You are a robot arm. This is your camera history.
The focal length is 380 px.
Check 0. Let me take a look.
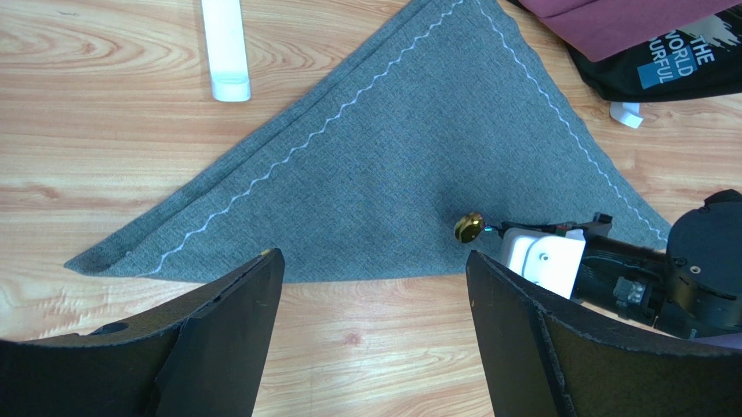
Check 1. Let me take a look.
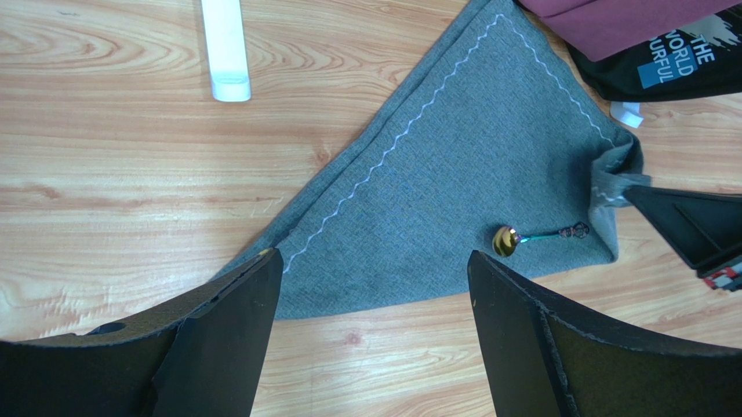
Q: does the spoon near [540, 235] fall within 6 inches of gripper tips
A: no
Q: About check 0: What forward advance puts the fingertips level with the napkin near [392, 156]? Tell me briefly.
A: 8.0 inches forward.
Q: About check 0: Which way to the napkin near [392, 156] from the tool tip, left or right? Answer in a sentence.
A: The answer is right.
